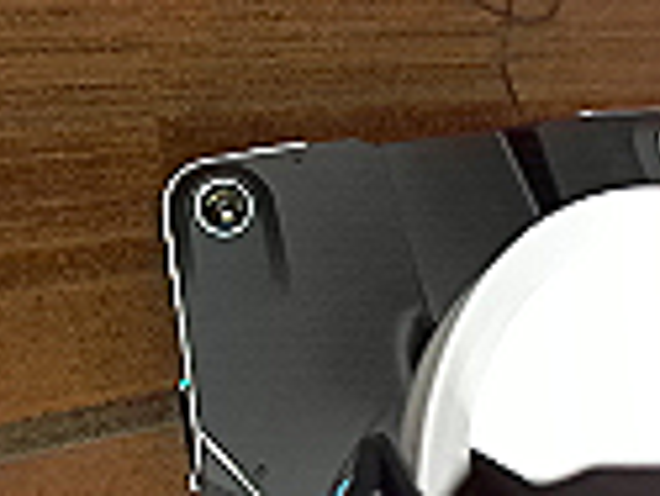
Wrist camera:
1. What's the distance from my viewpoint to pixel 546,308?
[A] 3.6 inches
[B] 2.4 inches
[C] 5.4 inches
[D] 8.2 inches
[C]
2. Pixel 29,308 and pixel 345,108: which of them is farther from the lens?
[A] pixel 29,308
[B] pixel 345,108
[B]
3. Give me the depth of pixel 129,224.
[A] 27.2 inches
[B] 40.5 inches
[A]
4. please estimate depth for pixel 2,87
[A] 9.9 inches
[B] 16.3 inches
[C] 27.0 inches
[C]
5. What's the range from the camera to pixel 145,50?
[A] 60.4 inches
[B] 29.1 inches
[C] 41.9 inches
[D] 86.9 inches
[B]
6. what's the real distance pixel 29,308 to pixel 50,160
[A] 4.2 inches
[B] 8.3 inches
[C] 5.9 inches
[B]
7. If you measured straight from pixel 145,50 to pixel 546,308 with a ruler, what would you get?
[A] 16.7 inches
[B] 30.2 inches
[B]
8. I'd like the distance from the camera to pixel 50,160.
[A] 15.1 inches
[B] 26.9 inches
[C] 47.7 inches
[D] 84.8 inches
[B]
